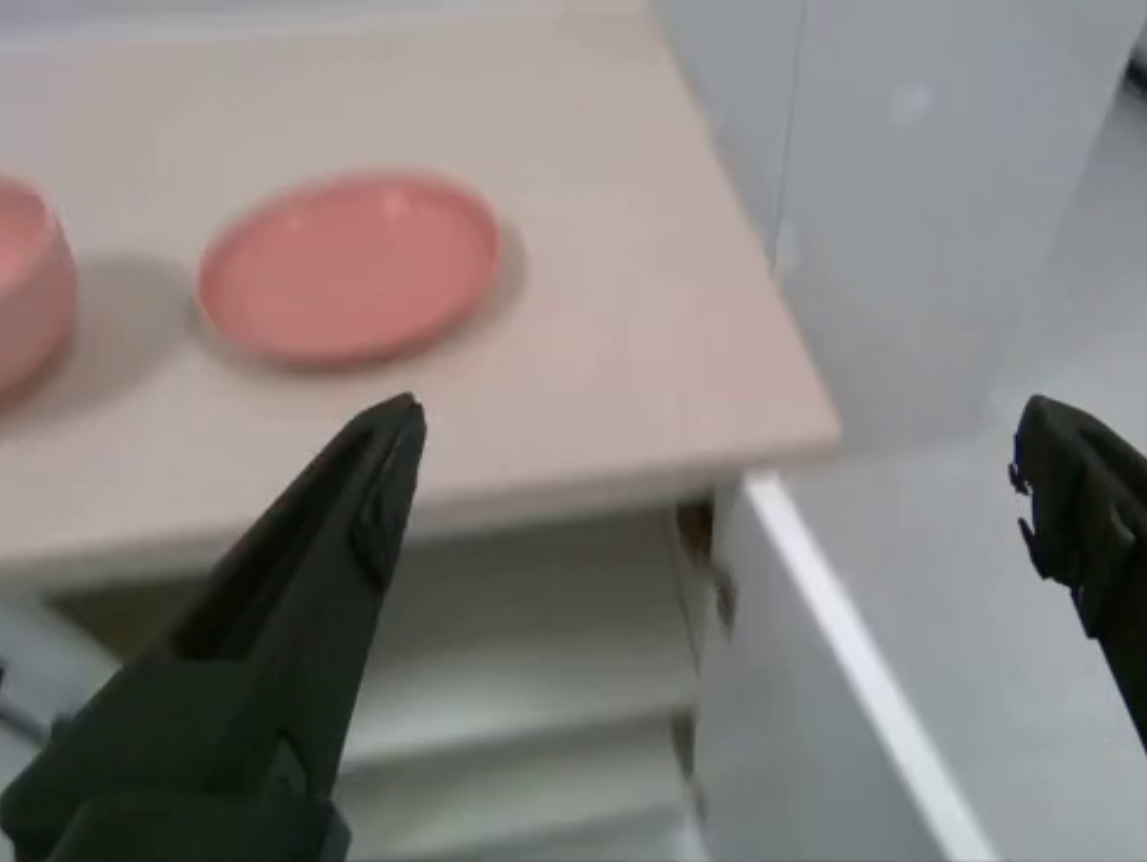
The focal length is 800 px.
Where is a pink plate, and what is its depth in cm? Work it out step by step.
Position in the image: (359, 260)
Endpoints: (198, 300), (500, 240)
Apparent span = sqrt((500 - 198)^2 + (300 - 240)^2) = 308 px
Physical span: about 16.4 cm
Distance from the camera = focal length * physical span / apparent span = 800 * 16.4 / 308 = 42.6 cm
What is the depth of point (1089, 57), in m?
0.892
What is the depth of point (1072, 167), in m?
1.002
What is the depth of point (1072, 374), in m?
1.493
